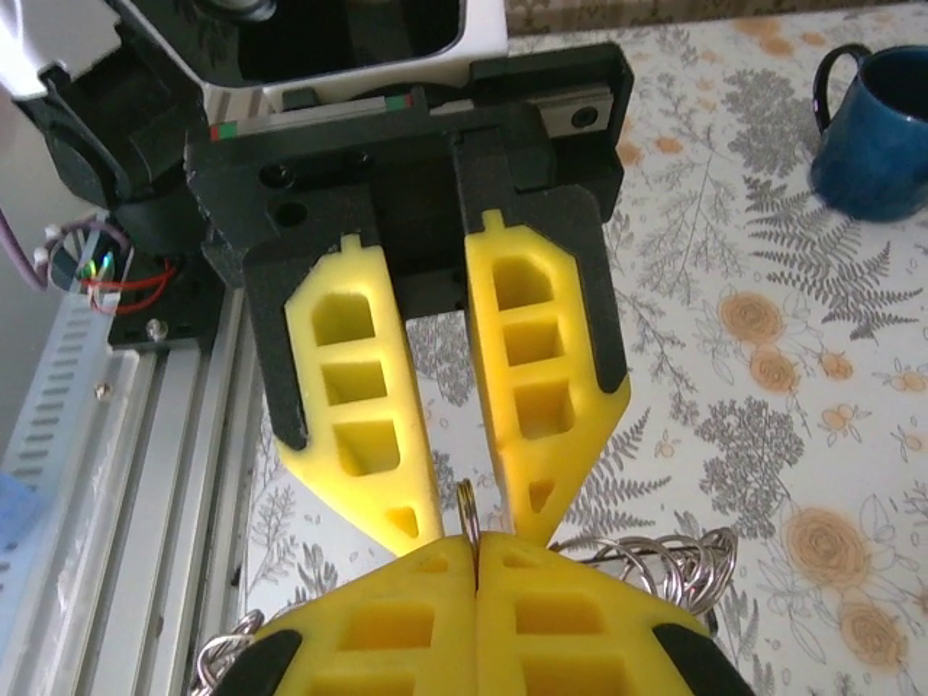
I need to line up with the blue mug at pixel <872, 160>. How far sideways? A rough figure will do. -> Something like 11 inches to the right.
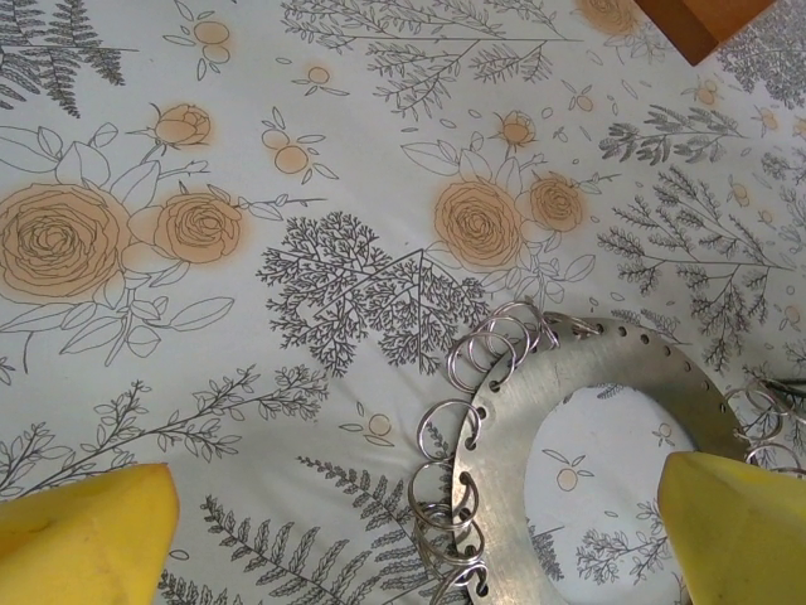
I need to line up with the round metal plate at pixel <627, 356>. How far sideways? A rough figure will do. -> Something like 4 inches to the right.
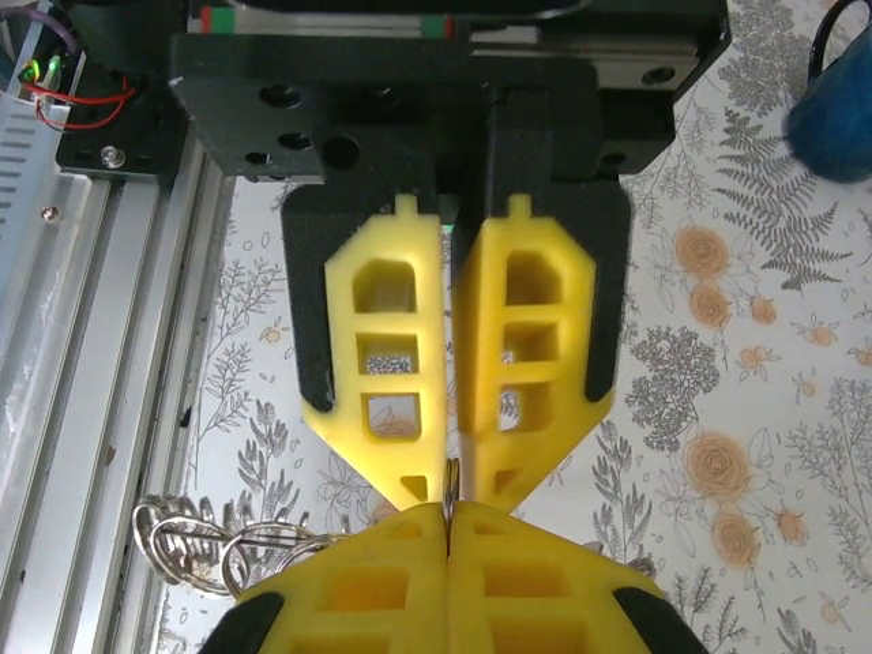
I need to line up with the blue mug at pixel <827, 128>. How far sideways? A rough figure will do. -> Something like 11 inches to the right.
